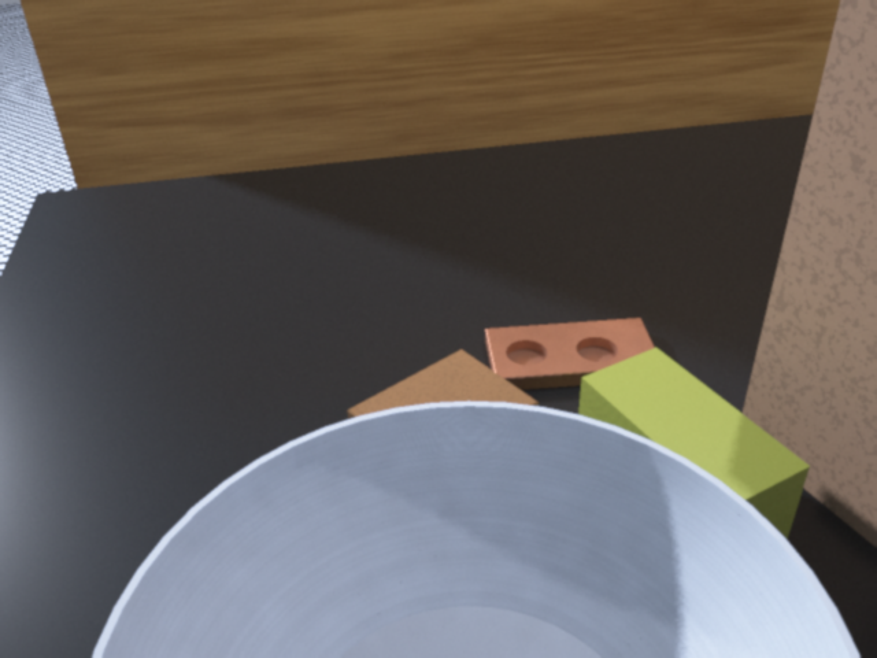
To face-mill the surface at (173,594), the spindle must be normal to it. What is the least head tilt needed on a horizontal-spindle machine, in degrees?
19°

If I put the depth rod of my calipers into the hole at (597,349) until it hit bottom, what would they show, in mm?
7mm

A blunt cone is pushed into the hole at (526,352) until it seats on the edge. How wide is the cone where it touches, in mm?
24mm

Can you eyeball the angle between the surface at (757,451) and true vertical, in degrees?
90°

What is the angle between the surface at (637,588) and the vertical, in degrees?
39°

